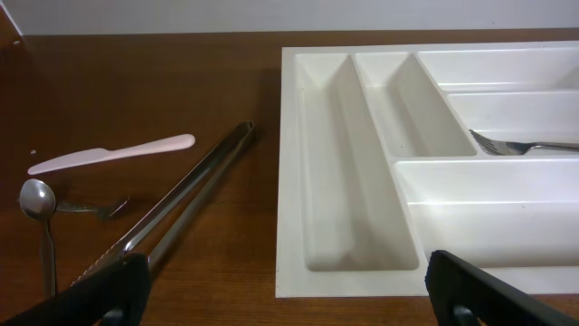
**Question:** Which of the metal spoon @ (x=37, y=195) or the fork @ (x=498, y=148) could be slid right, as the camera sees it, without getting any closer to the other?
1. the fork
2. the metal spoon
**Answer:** 1. the fork

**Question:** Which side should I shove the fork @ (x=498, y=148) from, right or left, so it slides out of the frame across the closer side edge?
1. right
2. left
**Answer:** 2. left

